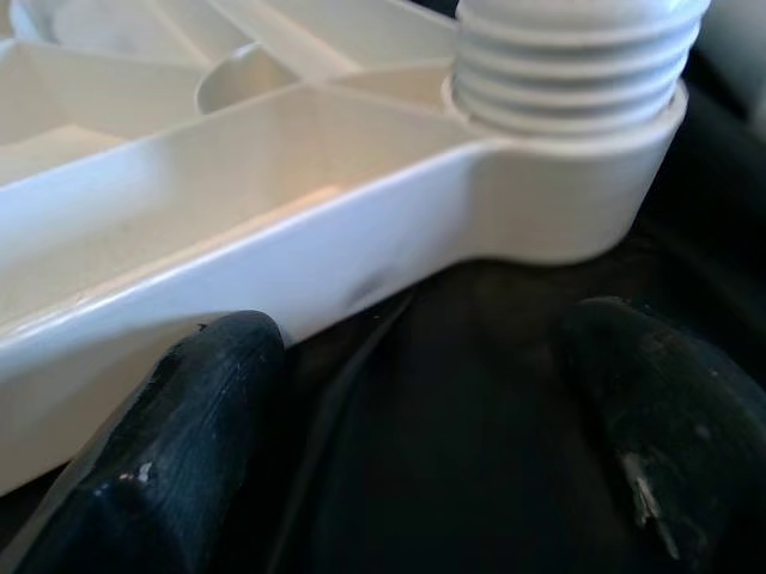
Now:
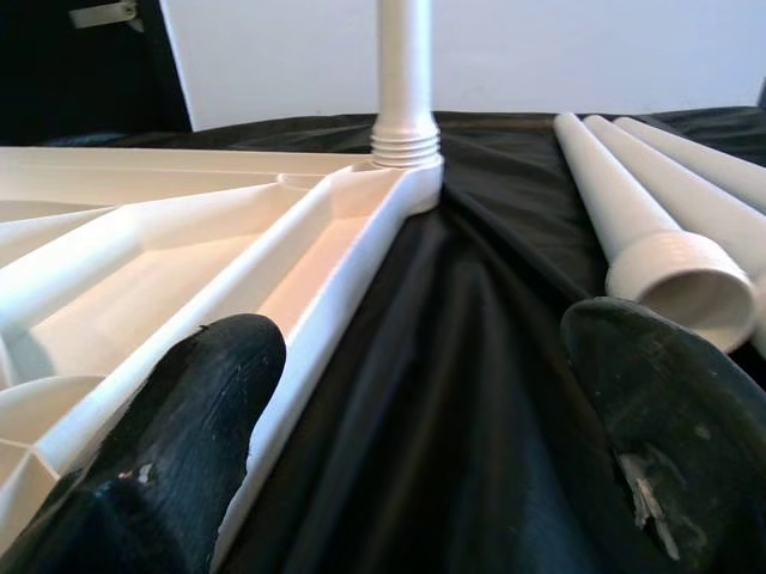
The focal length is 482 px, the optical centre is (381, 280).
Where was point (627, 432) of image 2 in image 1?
on the gripper
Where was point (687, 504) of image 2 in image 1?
on the gripper
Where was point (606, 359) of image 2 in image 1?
on the gripper
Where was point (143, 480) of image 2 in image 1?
on the gripper
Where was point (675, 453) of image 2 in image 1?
on the gripper
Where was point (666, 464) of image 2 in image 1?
on the gripper
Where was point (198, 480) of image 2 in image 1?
on the gripper
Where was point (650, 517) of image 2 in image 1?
on the gripper
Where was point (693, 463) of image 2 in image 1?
on the gripper
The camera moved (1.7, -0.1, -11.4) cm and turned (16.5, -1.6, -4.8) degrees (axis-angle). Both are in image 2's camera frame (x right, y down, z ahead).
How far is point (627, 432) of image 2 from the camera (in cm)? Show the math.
In image 1: it moves with the camera, so can't triangulate
Depth ≈ 7.7 cm
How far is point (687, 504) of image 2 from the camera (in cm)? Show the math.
In image 1: it moves with the camera, so can't triangulate
Depth ≈ 6.6 cm
